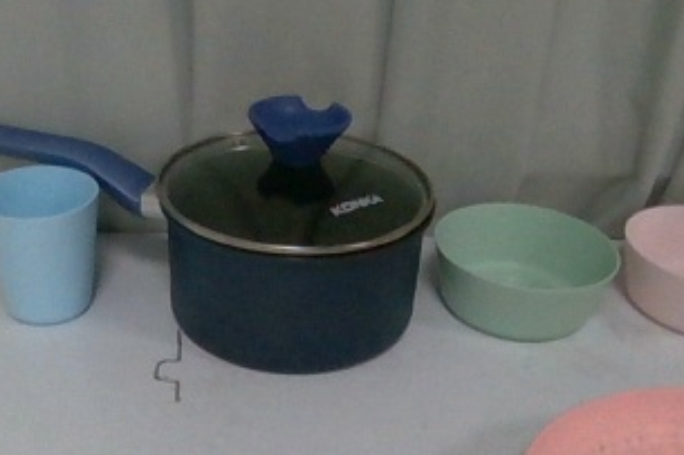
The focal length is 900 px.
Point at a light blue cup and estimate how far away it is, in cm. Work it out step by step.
Position in the image: (41, 279)
Edges: (35, 166), (35, 323)
Apparent span = 323 - 166 = 157 px
Actual span ≈ 10.2 cm
Distance = focal length * actual span / apparent span = 900 * 10.2 / 157 = 58.5 cm
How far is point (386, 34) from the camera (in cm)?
57.6
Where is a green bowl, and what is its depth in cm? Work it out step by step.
Position in the image: (525, 270)
Edges: (438, 272), (615, 272)
Apparent span = 615 - 438 = 177 px
Actual span ≈ 11.3 cm
Distance = focal length * actual span / apparent span = 900 * 11.3 / 177 = 57.5 cm
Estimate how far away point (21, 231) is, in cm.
53.0
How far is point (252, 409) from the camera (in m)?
0.514
